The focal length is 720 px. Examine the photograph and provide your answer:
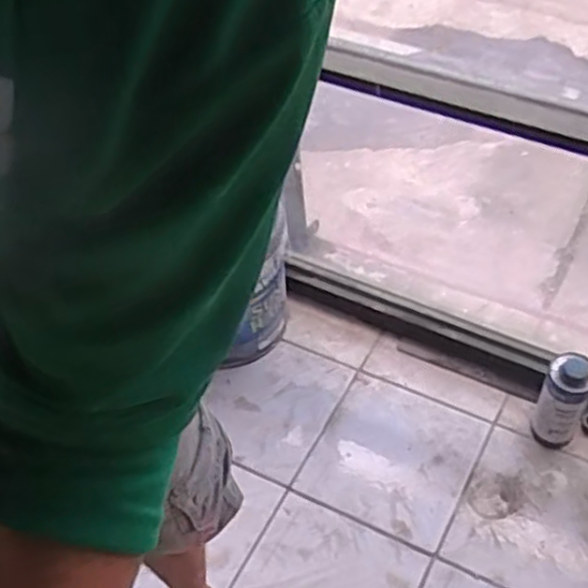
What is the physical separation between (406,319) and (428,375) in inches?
5.81

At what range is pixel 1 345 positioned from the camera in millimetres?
319

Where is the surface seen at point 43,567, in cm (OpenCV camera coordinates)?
(-12.1, 13.4, 34.8)

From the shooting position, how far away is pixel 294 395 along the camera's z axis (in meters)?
1.52

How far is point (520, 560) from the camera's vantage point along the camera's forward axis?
123.4cm

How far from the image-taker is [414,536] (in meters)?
1.28

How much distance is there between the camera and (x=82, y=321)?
27.8cm

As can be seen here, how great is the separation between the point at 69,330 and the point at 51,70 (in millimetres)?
117

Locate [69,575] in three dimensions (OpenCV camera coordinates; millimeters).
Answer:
(-108, 137, 347)

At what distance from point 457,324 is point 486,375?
0.14 metres

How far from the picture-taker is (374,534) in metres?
1.28

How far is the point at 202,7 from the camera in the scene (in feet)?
0.64

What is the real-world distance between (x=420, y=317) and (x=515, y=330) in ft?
0.67

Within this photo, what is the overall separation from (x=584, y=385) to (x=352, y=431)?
46.8 cm

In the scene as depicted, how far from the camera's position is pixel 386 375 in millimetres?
1526

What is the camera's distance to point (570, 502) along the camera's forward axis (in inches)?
51.20

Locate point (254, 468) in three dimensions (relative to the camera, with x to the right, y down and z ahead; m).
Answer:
(-0.076, 0.347, 1.403)
